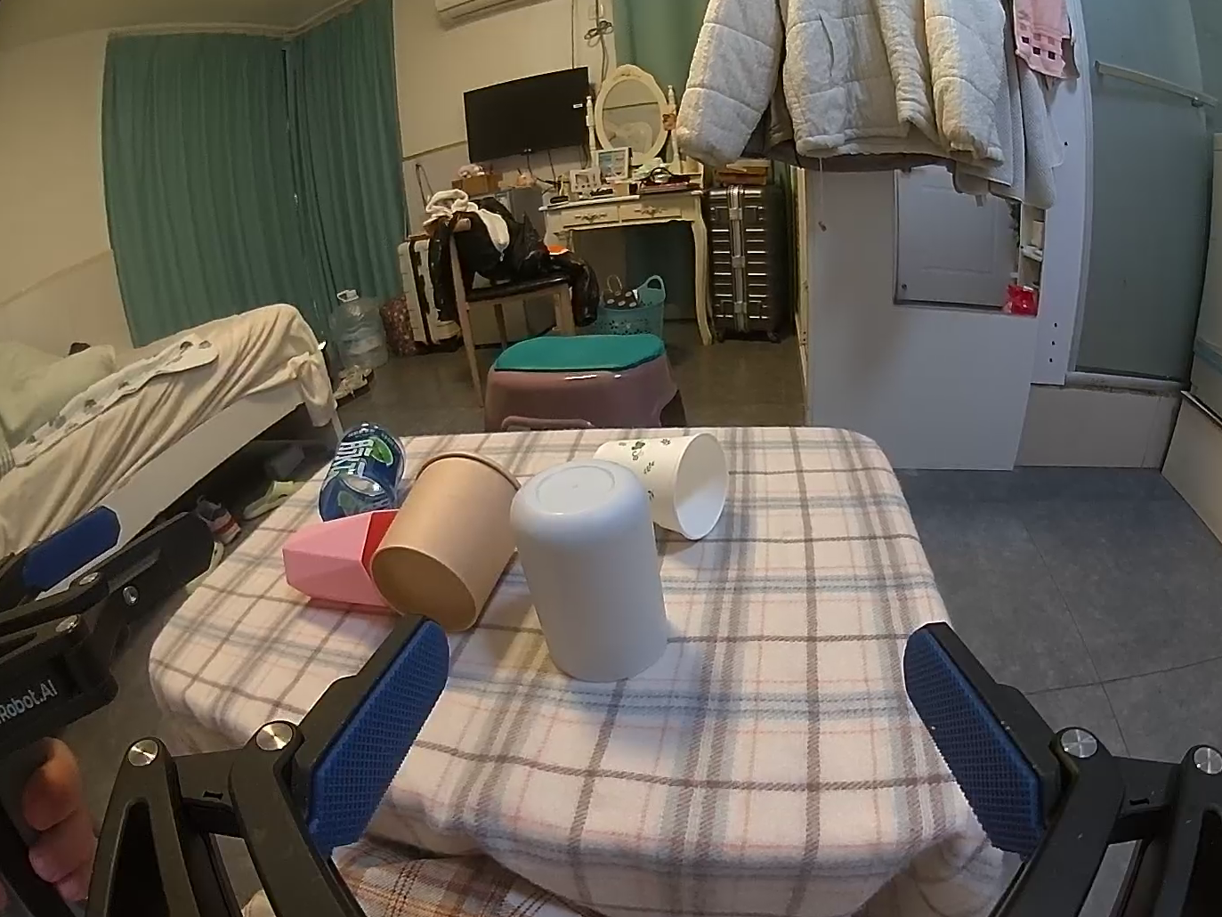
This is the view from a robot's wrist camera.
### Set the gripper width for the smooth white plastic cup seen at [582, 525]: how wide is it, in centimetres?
6.6 cm

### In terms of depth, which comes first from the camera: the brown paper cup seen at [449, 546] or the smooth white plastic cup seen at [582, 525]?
The smooth white plastic cup

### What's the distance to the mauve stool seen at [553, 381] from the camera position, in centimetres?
87.6 cm

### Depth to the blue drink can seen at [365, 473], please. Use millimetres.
384 mm

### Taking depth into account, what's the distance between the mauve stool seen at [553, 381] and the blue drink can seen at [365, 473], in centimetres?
51.3 cm

